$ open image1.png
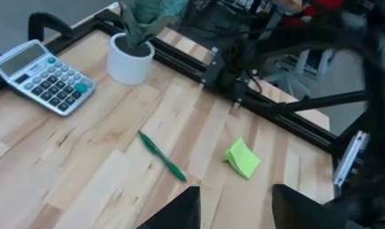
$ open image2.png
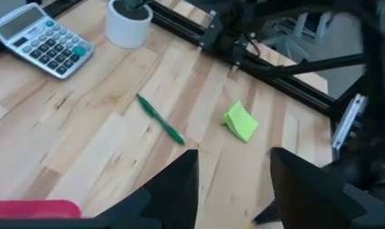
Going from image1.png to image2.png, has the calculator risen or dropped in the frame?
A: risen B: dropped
A: risen
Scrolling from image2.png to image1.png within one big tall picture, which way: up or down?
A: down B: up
B: up
